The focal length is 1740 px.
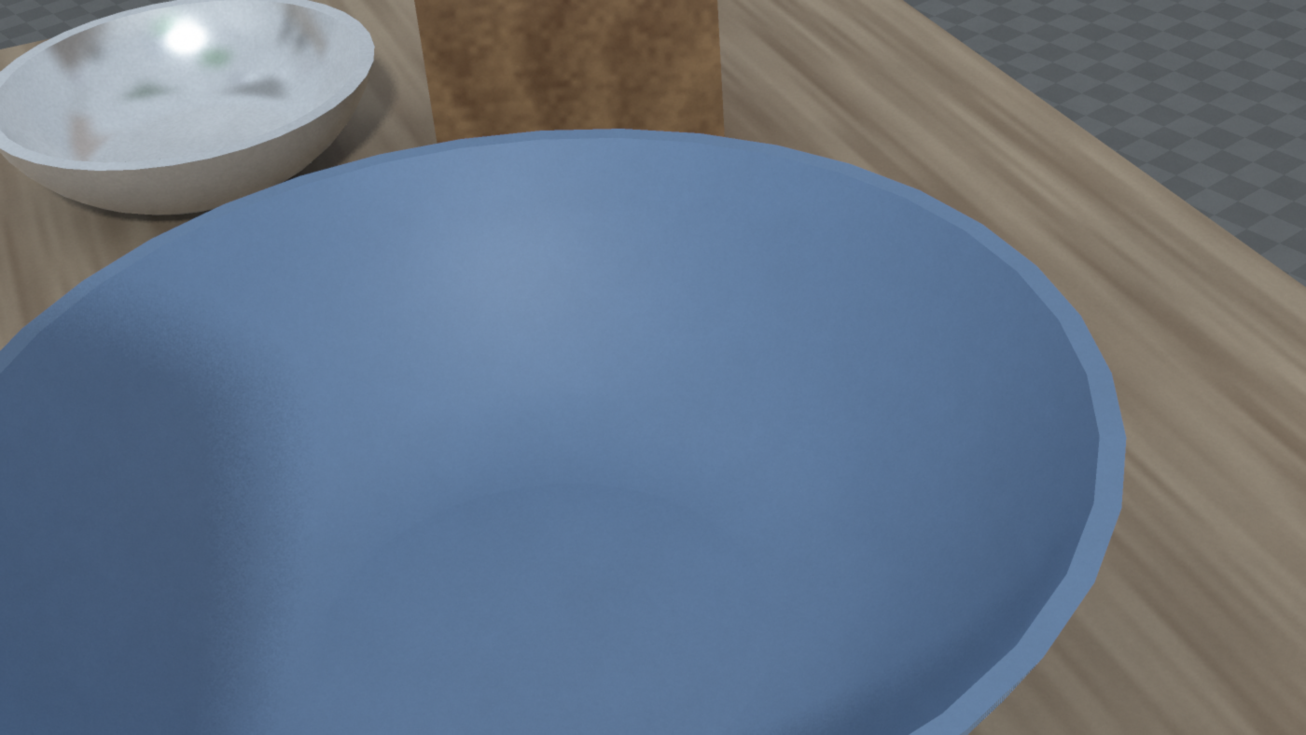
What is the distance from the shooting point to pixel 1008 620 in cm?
19.6

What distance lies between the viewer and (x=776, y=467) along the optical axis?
25.5 cm

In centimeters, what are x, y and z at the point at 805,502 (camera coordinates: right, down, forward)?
(2.2, 1.9, 24.9)

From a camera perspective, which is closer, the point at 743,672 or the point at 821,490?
the point at 743,672

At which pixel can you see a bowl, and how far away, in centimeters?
[183,102], 37.4 centimeters

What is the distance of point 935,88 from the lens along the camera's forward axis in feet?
1.201

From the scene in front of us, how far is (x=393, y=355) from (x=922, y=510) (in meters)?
0.087

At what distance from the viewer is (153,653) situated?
0.224 meters

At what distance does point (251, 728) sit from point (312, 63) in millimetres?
185

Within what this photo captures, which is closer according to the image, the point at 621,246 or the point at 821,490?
the point at 821,490

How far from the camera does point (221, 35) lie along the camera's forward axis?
1.239ft

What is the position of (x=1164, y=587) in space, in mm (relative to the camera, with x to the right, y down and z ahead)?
(70, 30, 239)

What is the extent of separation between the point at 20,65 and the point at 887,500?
0.215 meters

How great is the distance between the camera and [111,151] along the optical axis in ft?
1.181

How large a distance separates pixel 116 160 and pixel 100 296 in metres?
0.121

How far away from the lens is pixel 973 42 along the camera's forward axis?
5.987 feet

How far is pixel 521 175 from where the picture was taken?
0.272 meters

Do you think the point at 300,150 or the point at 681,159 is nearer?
the point at 681,159
